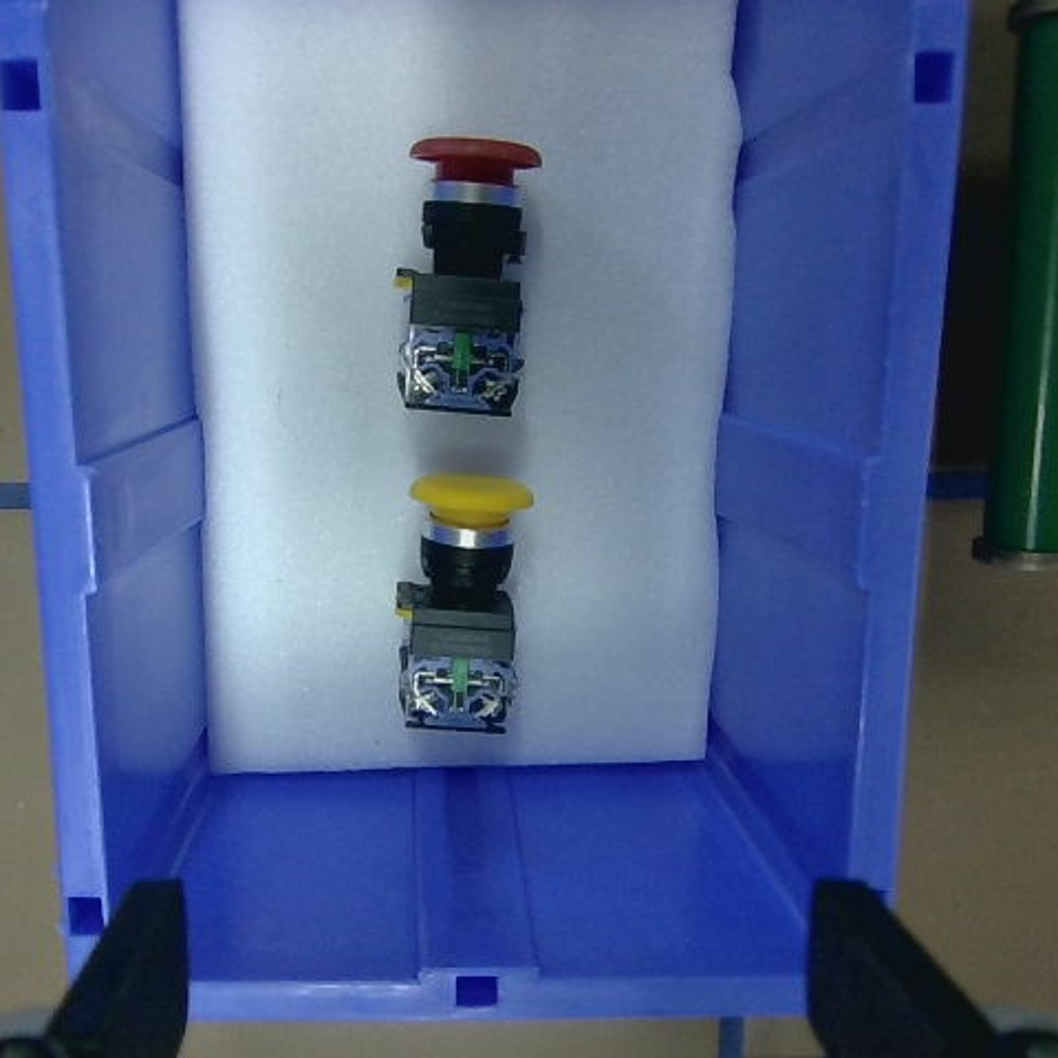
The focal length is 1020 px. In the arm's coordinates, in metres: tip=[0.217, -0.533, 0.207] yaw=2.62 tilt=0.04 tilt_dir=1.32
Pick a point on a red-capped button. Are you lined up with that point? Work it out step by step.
Red-capped button: at (468, 159)
Going straight down, the gripper lands at: (465, 646)
Gap right in the picture ≈ 0.004 m
Gap up in the picture ≈ 0.142 m
Picture right, in the arm's axes = (cos(yaw), sin(yaw)) = (cos(2.62), sin(2.62)) = (-0.867, 0.498)
Picture up, in the arm's axes = (-sin(yaw), cos(yaw)) = (-0.498, -0.867)
Move = gap right × picture right + gap up × picture up = 0.004 × (-0.867, 0.498) + 0.142 × (-0.498, -0.867) = (-0.074, -0.121) m
Target = tip + move = (0.217, -0.533) + (-0.074, -0.121) = (0.143, -0.654) m
Length of the move = √((-0.074)² + (-0.121)²) = 0.142 m
Lined up (within 0.02 m)? 0.142 ≥ 0.02, so no
